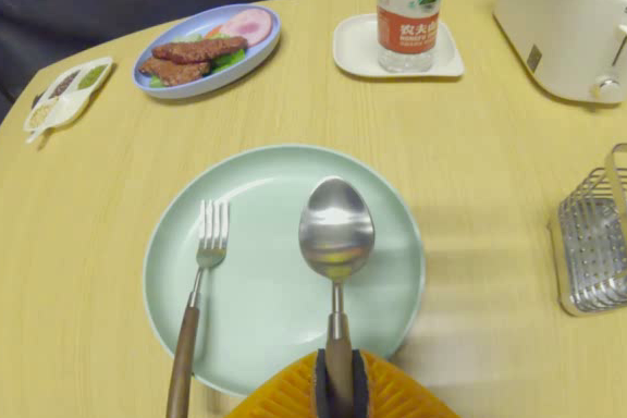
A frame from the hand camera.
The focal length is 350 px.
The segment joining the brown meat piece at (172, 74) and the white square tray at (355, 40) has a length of 22.5 centimetres.
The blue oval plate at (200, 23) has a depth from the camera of 42.6 centimetres.
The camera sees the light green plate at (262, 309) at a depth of 23.7 centimetres.
